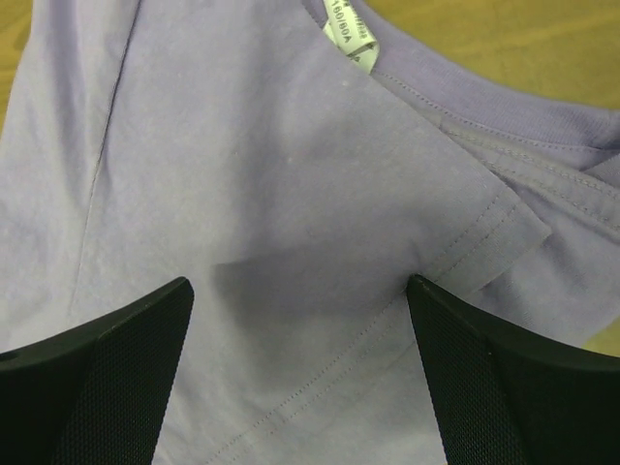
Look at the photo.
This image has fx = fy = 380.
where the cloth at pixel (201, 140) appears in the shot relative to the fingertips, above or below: Above.
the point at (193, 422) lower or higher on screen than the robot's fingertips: Lower.
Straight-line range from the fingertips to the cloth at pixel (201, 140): 7.6 centimeters.
